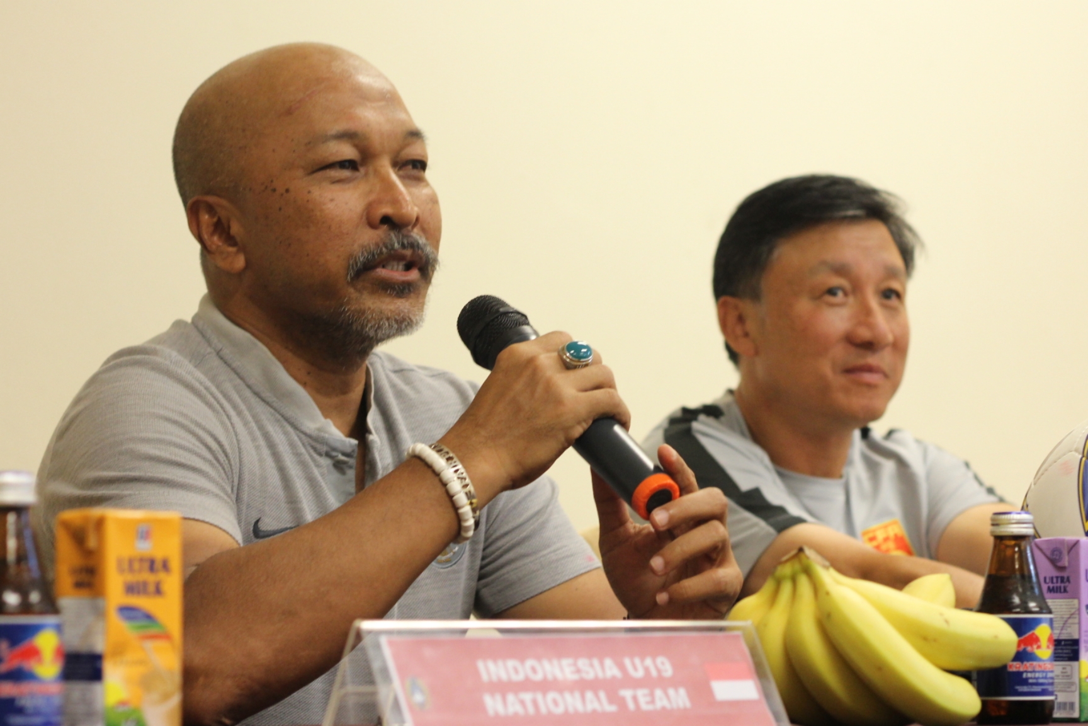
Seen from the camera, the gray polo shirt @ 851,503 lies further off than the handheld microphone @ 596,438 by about 0.8 m.
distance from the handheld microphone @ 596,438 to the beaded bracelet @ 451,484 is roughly 0.1 m
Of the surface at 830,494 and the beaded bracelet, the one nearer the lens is the beaded bracelet.
